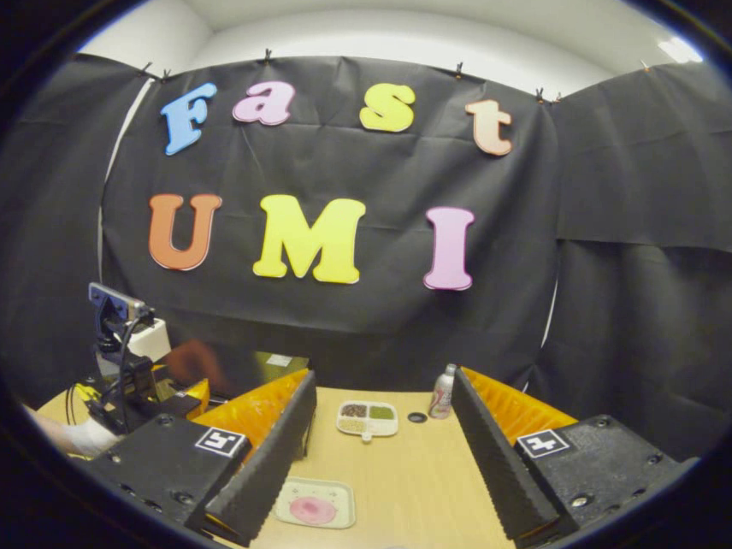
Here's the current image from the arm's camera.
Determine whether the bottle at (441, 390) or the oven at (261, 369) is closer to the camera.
The oven is the nearer one.
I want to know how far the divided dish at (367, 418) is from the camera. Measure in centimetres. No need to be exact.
Its depth is about 63 centimetres.
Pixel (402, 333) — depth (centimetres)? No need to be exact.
It's 84 centimetres away.
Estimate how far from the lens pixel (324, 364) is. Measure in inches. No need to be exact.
The camera is 33 inches from pixel (324, 364).
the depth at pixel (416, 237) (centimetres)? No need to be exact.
It's about 84 centimetres away.
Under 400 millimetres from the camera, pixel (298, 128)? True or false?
false
